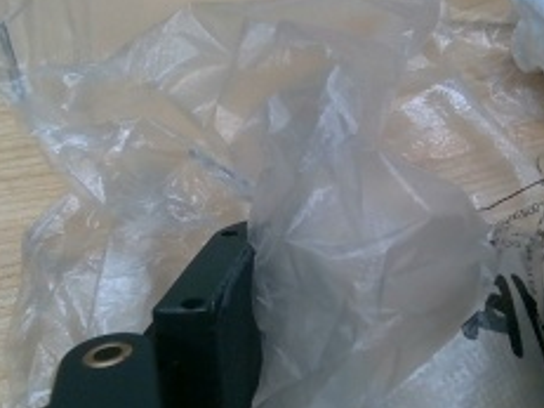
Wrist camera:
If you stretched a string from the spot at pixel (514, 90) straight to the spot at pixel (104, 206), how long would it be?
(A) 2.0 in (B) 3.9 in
(B)

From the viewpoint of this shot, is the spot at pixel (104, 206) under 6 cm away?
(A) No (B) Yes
(A)

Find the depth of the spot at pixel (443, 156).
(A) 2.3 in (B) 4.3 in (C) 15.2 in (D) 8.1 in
(B)

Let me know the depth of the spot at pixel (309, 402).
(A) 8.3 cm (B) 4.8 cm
(A)

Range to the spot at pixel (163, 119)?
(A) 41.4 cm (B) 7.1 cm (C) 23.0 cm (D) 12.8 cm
(D)

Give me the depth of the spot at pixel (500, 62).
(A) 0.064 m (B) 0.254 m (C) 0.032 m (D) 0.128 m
(D)

